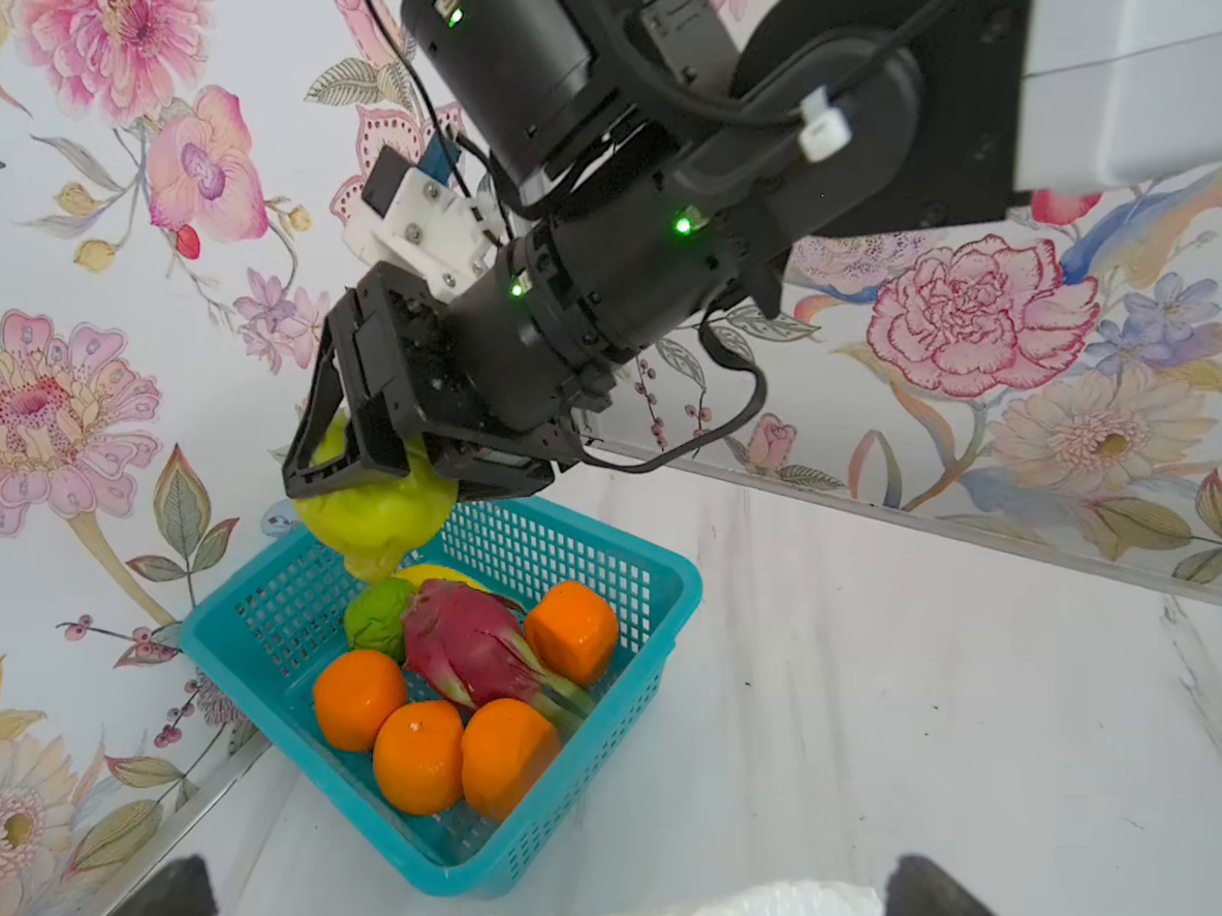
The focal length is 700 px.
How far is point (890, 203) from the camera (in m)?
0.17
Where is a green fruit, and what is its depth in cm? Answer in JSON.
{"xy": [376, 519], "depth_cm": 29.5}
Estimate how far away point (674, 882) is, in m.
0.44
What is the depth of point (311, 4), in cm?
53.1
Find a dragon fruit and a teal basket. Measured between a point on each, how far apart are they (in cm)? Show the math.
Dragon fruit: pixel (472, 654), depth ≈ 51.0 cm
Teal basket: pixel (265, 632), depth ≈ 60.4 cm
Gap across the image ≈ 18.9 cm
Depth gap = 60.4 − 51.0 = 9.4 cm
Straight-line distance = √(gap across the image² + depth gap²) = √(18.9² + 9.4²) = 21.1 cm
